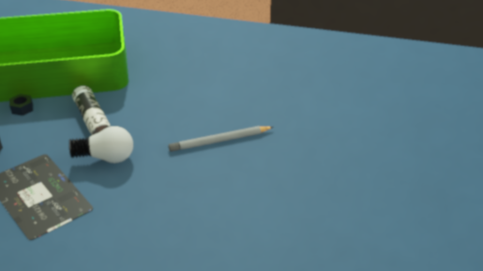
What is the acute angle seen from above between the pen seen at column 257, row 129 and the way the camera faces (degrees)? 73 deg.
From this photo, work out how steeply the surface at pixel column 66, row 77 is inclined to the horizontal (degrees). 90 deg.
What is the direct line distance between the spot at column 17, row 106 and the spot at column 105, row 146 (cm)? 12.0 centimetres.
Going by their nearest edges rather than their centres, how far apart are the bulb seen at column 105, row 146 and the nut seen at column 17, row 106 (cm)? 8.1 centimetres.
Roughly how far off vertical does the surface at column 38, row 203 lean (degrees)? 90 deg.
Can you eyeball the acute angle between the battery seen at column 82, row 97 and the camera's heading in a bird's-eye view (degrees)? 26 deg.
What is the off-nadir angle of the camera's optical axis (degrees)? 51 deg.
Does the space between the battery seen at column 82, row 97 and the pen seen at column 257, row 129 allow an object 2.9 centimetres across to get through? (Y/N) Y.
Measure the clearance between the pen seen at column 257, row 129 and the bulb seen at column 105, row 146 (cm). 3.1 centimetres.
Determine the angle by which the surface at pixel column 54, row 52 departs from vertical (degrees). 90 deg.
